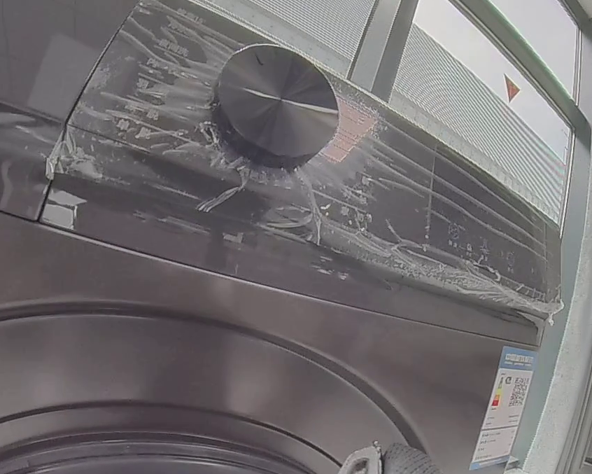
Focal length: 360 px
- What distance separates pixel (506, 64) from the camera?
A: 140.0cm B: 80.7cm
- A
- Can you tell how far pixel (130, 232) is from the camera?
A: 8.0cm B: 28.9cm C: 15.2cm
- C
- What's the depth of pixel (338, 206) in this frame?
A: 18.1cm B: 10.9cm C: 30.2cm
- A
